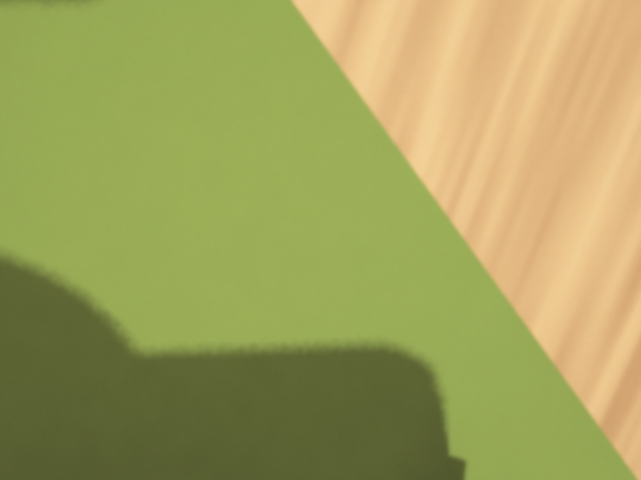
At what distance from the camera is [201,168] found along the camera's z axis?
123 mm

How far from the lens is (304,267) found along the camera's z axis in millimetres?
131

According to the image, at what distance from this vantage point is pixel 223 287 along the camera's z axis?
0.424ft

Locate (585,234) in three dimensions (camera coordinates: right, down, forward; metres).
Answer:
(0.050, -0.001, 0.140)

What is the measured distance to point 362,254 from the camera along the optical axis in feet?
0.434

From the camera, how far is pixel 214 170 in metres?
0.123

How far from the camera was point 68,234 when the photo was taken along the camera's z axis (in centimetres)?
12.1

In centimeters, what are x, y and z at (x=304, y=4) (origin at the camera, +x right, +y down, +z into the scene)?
(-0.3, -4.0, 11.9)

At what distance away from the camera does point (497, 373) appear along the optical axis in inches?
5.68

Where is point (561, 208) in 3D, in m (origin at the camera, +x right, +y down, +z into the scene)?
(0.045, -0.006, 0.138)

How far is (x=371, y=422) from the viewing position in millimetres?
142

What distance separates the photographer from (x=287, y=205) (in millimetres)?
127
